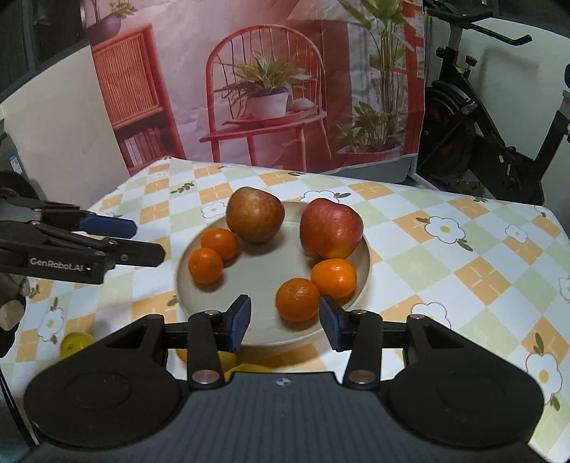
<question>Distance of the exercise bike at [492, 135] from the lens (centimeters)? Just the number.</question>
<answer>63.4</answer>
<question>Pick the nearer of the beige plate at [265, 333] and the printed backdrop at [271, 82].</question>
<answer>beige plate</answer>
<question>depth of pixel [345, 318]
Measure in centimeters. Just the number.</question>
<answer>10.1</answer>
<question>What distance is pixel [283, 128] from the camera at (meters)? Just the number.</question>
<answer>0.885</answer>
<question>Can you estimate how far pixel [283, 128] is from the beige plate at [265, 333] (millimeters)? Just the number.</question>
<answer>812</answer>
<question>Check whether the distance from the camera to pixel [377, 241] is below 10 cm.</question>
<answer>nope</answer>
